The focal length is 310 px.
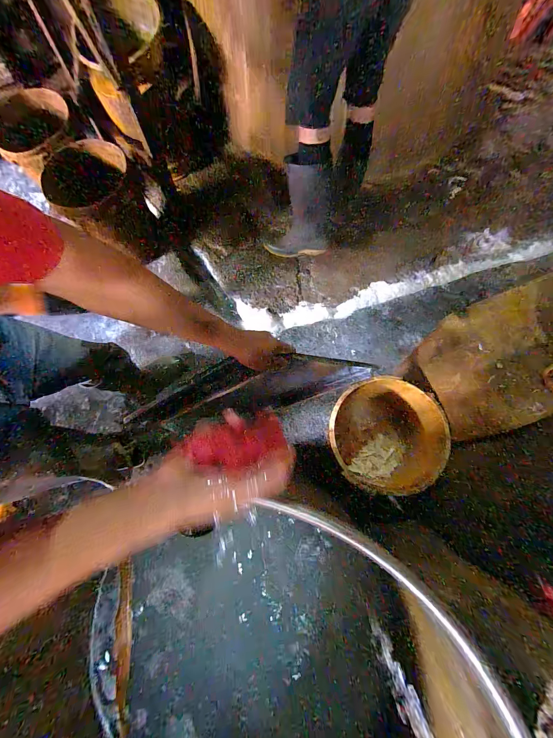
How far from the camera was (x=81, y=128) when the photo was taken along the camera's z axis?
4.123ft

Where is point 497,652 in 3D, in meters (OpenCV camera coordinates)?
(0.279, 0.357, 0.386)

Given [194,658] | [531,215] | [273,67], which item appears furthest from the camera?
[531,215]

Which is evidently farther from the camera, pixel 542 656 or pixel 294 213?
pixel 294 213

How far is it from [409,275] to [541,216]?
0.660m

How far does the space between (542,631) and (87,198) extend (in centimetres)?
172.4

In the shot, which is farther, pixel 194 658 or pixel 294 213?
pixel 294 213

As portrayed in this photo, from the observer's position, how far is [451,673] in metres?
0.517

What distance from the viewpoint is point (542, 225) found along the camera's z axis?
1.354 m

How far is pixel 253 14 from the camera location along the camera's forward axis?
852 mm

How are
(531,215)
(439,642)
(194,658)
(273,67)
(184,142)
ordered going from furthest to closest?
(531,215)
(184,142)
(273,67)
(194,658)
(439,642)

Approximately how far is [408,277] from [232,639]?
1.357 m

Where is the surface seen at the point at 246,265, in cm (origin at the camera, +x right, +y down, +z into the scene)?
(-13.4, -45.9, 135.5)

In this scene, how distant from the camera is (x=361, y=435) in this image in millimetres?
1094

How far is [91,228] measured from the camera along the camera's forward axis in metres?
1.249

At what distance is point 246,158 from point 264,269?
41.5 centimetres

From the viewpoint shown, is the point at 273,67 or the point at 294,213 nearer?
the point at 273,67

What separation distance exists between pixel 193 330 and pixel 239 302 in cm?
23.5

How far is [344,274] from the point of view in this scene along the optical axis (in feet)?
4.352

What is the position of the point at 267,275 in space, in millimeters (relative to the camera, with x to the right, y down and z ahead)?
(-41, -410, 1342)

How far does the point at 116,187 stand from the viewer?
126.7cm

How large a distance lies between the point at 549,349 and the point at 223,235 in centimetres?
119.7

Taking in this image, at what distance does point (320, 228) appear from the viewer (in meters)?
1.277
